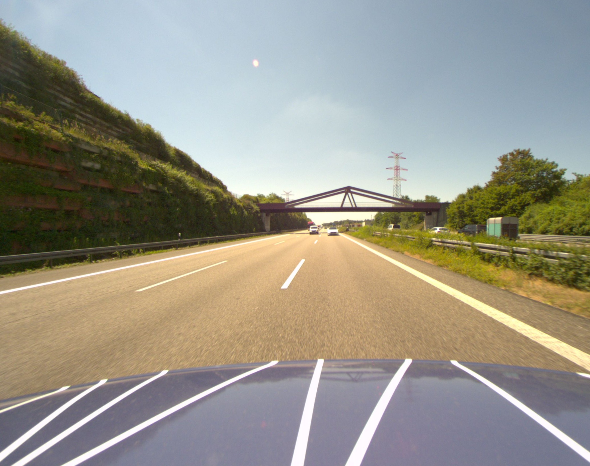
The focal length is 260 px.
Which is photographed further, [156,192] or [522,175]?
[522,175]

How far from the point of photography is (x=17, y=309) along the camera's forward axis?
6.52 m

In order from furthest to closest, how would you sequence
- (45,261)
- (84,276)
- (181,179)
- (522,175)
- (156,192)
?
1. (522,175)
2. (181,179)
3. (156,192)
4. (45,261)
5. (84,276)

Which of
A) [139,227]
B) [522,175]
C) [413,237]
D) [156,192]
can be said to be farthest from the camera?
[522,175]

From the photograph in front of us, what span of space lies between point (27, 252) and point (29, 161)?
5.04m

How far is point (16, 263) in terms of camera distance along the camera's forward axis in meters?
11.4

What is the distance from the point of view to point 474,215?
148 feet

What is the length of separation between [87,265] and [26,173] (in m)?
6.10

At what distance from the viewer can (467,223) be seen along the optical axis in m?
48.9

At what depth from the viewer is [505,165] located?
142 feet

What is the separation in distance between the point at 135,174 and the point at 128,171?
0.84m

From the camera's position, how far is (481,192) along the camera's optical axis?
1871 inches

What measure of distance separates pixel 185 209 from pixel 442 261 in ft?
96.2

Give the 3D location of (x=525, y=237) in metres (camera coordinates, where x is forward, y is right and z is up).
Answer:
(22.16, 21.67, -0.45)

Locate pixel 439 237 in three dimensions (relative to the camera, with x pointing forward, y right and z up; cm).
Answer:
(1252, 739, -24)

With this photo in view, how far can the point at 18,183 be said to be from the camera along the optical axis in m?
14.9

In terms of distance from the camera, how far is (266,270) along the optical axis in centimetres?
1032

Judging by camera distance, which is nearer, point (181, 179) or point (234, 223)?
point (181, 179)

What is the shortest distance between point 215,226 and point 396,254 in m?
27.7

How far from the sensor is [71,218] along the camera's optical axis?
17864 millimetres

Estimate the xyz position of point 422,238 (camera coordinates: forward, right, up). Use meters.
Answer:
(13.97, 7.25, -0.32)

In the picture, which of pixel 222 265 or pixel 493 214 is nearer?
pixel 222 265

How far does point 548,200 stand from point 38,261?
56.0m
